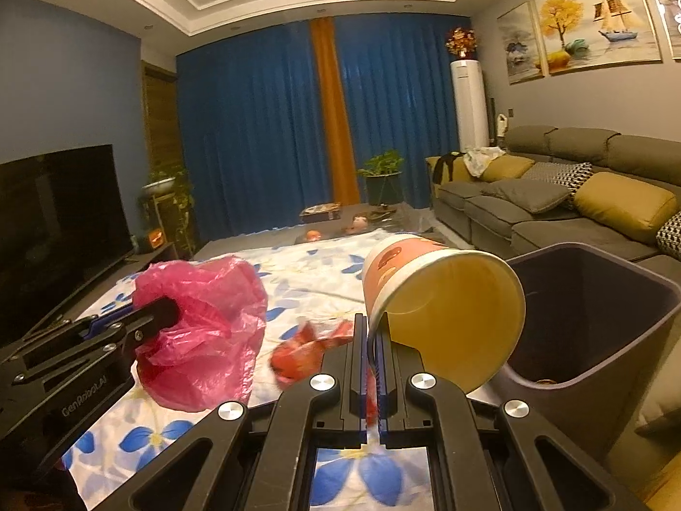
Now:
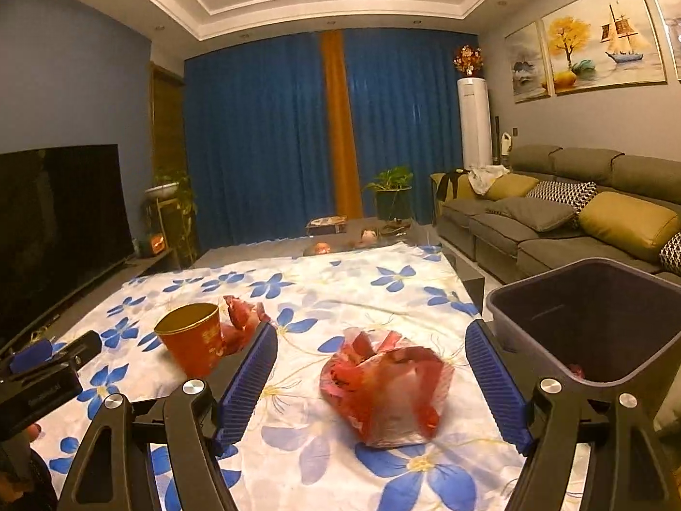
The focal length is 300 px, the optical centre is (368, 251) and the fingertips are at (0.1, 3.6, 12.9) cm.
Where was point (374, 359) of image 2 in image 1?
[304, 348]
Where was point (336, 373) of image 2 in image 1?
[273, 360]
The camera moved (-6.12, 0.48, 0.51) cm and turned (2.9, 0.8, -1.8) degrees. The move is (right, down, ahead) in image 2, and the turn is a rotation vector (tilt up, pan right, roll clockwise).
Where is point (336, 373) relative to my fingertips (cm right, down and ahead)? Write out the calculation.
Match in image 1: (273, 360)
Lens distortion: too large to triangulate
Depth ≈ 21.6 cm
Right of the camera ≈ -2.5 cm
Down from the camera ≈ 9.4 cm
Offset = (right, down, depth) - fingertips = (-2.5, 9.4, 21.6) - (0.1, 3.6, 12.9) = (-2.6, 5.8, 8.7) cm
Between the fingers? no
